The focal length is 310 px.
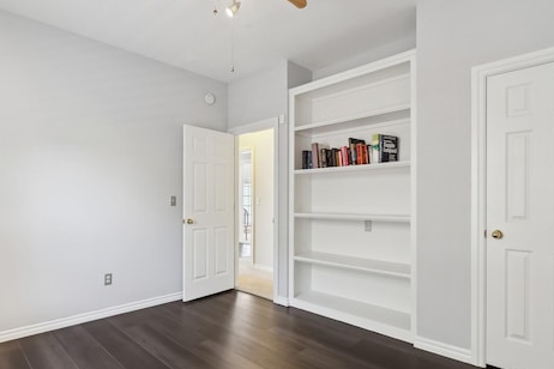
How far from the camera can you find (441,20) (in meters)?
2.49

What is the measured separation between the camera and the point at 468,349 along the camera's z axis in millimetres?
2298

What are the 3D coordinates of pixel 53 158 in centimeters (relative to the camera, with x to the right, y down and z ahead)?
(-205, -23, 284)

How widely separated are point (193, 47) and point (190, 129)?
89cm

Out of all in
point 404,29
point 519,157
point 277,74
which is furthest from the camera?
point 277,74

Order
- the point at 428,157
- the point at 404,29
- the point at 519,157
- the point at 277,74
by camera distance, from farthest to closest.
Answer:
the point at 277,74, the point at 404,29, the point at 428,157, the point at 519,157

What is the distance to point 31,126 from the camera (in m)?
2.72

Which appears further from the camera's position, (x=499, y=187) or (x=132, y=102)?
(x=132, y=102)

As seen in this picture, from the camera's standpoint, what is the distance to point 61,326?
282 cm

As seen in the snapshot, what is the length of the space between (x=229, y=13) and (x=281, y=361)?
2.39 m

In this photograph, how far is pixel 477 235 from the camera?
2.27m

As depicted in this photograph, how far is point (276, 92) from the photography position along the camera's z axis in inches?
146

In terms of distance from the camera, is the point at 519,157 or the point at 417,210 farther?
the point at 417,210

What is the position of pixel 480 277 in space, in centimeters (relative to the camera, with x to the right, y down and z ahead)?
(144, 66, 225)

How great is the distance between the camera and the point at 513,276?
84.5 inches

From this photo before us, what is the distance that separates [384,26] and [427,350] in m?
2.80

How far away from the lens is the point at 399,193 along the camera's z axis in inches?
123

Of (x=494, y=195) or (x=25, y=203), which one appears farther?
(x=25, y=203)

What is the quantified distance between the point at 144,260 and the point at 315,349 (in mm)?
2071

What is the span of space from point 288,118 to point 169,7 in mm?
1587

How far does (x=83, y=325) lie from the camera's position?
2.90m

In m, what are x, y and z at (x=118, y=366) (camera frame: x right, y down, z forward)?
(-1.14, 1.31, 2.21)

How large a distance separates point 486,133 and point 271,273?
3.60m
